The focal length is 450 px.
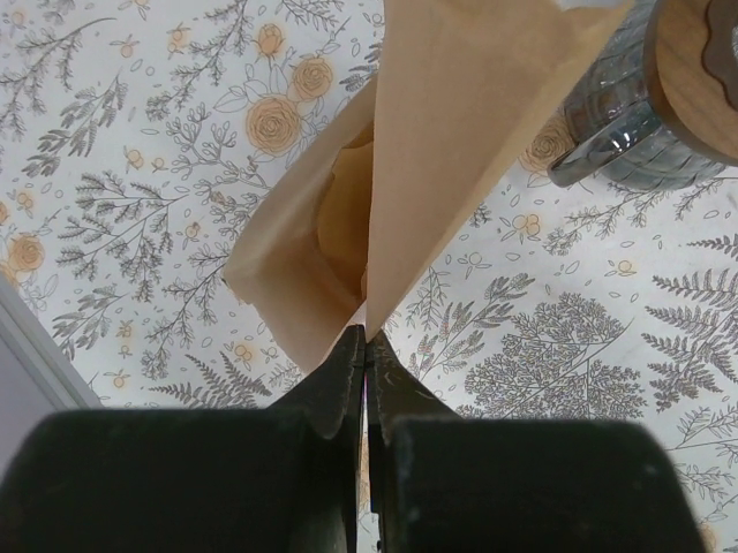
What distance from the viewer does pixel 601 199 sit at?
11.21 inches

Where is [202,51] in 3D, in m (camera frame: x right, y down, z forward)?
(-0.117, -0.160, 0.310)

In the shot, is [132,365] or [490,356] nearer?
[490,356]

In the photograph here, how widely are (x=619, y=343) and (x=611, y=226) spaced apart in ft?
0.253

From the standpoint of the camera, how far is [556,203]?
28.9 centimetres

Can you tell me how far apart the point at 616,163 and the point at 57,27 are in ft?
1.280

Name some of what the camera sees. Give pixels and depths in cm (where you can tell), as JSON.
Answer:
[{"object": "brown paper coffee filter", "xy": [484, 151]}, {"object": "filter box", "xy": [290, 265], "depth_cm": 22.6}]

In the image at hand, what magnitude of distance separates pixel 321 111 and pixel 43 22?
0.218 m

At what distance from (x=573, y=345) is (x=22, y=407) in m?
0.447

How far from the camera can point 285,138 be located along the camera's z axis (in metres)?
0.309

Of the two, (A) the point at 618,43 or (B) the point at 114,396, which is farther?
(B) the point at 114,396

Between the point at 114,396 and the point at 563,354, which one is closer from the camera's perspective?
the point at 563,354

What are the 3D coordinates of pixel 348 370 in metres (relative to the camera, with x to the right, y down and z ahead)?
(-0.005, 0.021, 0.103)

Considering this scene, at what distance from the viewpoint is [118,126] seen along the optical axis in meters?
0.325

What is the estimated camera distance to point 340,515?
0.207 feet

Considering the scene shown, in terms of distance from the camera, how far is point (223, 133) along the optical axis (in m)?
0.314

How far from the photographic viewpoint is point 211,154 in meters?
0.317

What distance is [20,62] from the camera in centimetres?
33.0
